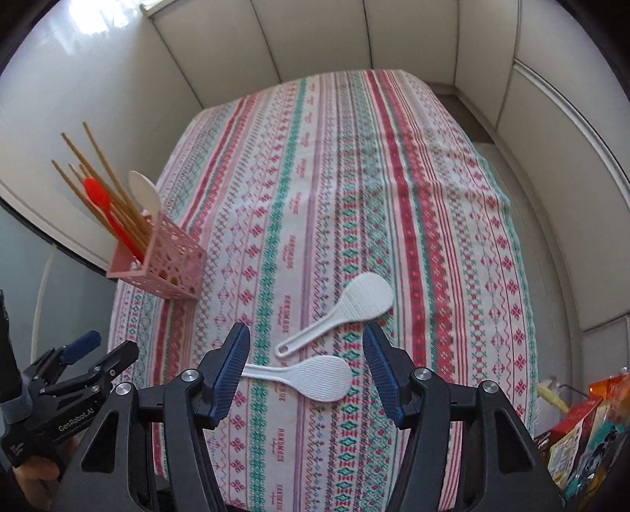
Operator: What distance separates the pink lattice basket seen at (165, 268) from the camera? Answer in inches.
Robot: Approximately 9 in.
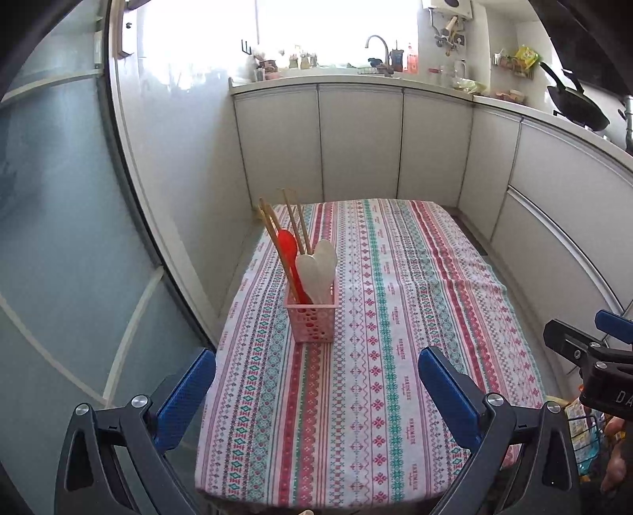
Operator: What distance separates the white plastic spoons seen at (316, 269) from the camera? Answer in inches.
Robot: Approximately 14 in.
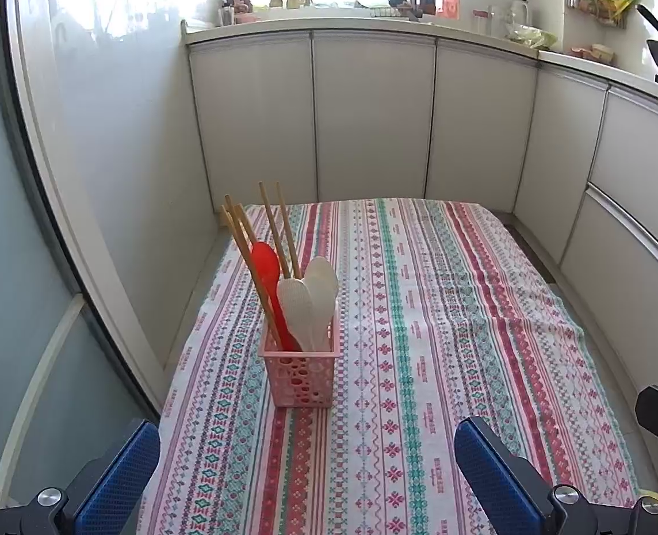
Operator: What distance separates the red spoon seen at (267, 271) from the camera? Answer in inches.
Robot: Approximately 13 in.
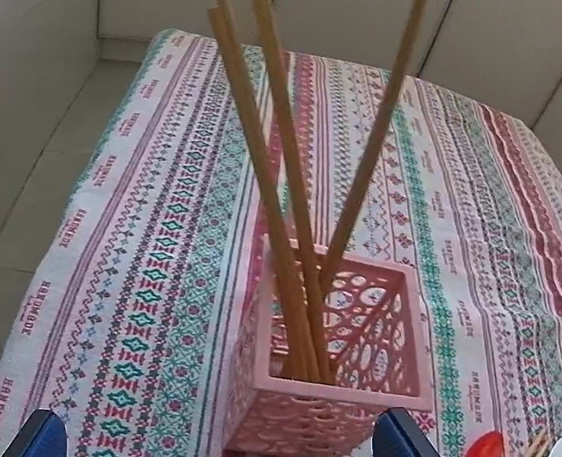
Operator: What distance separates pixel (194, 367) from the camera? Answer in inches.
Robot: Approximately 11 in.
